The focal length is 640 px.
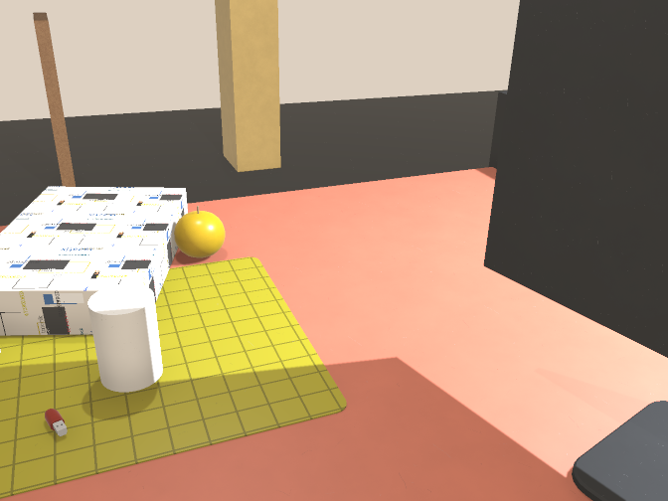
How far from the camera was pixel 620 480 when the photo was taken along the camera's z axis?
514mm

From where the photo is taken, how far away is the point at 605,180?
0.52 meters

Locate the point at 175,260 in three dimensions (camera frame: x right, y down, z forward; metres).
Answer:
(-0.213, 0.014, 0.877)

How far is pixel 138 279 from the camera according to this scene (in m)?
0.71

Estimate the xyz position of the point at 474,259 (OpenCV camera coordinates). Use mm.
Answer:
(200, 13, 897)

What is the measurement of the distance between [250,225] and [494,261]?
0.46 metres

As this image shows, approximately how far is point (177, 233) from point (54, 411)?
322mm

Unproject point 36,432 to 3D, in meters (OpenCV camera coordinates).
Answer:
(-0.259, 0.159, 0.574)

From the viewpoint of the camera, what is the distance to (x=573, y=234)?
1.815ft

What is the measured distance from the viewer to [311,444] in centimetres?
56.4

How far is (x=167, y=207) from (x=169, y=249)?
7.4 cm

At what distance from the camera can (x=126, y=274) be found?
2.358 ft

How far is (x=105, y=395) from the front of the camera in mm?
620

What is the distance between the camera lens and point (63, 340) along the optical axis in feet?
2.30

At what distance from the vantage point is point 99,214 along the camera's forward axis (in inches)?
34.22

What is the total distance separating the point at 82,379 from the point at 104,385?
1.13 inches
